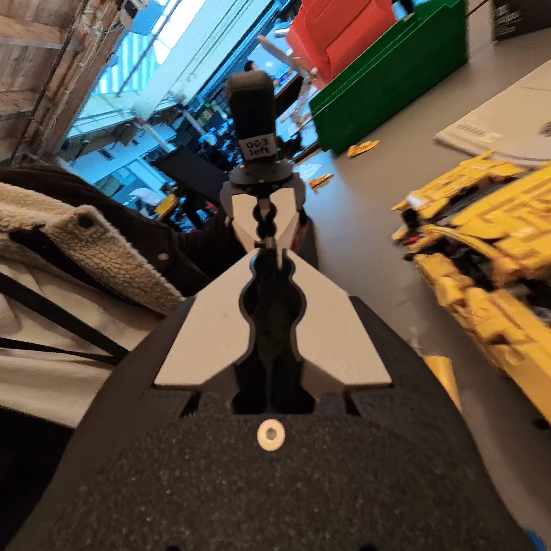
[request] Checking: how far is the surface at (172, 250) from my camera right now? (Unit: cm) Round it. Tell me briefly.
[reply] The z-distance from the camera to the surface at (172, 250) is 39cm.
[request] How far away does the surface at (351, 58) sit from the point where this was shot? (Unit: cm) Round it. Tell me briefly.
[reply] The distance from the camera to the surface at (351, 58) is 83cm.
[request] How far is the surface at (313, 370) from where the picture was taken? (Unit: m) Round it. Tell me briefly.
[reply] From the lens, the surface at (313, 370) is about 0.07m away.
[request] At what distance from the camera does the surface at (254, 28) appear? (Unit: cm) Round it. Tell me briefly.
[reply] Looking through the camera, the surface at (254, 28) is about 466cm away.
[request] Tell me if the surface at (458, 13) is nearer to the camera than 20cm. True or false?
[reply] false
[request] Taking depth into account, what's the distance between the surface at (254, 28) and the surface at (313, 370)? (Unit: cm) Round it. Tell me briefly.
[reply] The distance of the surface at (254, 28) from the surface at (313, 370) is about 680cm.
